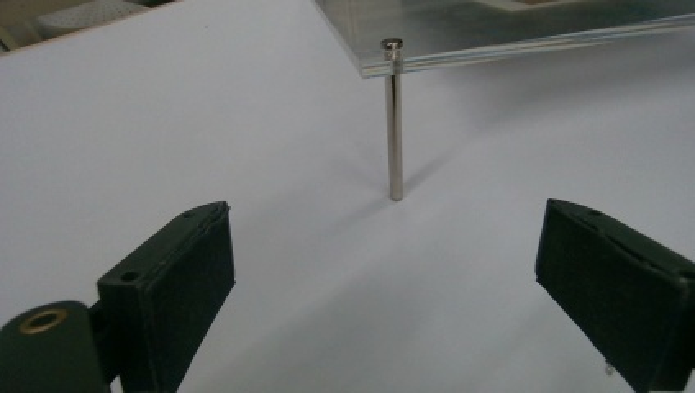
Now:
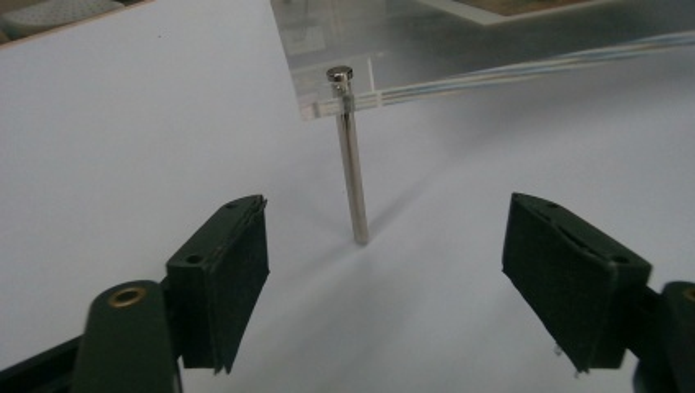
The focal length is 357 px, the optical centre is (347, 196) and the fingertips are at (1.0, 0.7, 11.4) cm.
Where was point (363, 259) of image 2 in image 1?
[395, 216]
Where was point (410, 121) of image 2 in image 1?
[437, 98]
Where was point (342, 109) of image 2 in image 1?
[392, 71]
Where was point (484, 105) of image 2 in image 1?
[504, 85]
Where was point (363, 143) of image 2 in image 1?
[405, 106]
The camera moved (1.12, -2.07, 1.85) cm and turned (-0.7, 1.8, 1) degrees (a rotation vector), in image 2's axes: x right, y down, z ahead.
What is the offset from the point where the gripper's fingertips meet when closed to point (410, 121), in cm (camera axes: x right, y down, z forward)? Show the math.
In image 1: (437, 98)
Lens distortion: small
Corrected for the turn = (437, 98) rotated by (0.7, -1.8, -1) degrees = (424, 93)
Disparity in y = 93 - 121 = -28 px
Pixels from centre = 93 - 196 = -103 px
Depth = (focal length * move down - pixels from centre * move ahead) / disparity = (357 * (-2.07) - (-103) * 1.85) / (-28) = (-738.99 - (-190.55)) / (-28) = -548.44 / (-28) = 19.6 cm
Right of the camera = (x - centre x) * depth / focal length = (410 - 347) * 19.6 / 357 = 3.5 cm
Down from the camera = (y - centre y) * depth / focal length = (121 - 196) * 19.6 / 357 = -4.1 cm
Offset = (right, down, depth) - fingertips = (3.5, -4.1, 19.6) - (1.0, 0.7, 11.4) = (2.5, -4.8, 8.2) cm
Is that point where the fingertips would close? no
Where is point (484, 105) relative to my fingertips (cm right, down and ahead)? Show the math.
In image 1: (504, 85)
Lens distortion: small
Corrected for the turn = (504, 85) rotated by (0.7, -1.8, -1) degrees = (489, 79)
Disparity in y = 79 - 105 = -26 px
Pixels from centre = 79 - 196 = -117 px
Depth = (focal length * move down - pixels from centre * move ahead) / disparity = (357 * (-2.07) - (-117) * 1.85) / (-26) = (-738.99 - (-216.45)) / (-26) = -522.54 / (-26) = 20.1 cm
Right of the camera = (x - centre x) * depth / focal length = (484 - 347) * 20.1 / 357 = 7.7 cm
Down from the camera = (y - centre y) * depth / focal length = (105 - 196) * 20.1 / 357 = -5.1 cm
Offset = (right, down, depth) - fingertips = (7.7, -5.1, 20.1) - (1.0, 0.7, 11.4) = (6.7, -5.8, 8.7) cm
Is that point where the fingertips would close? no
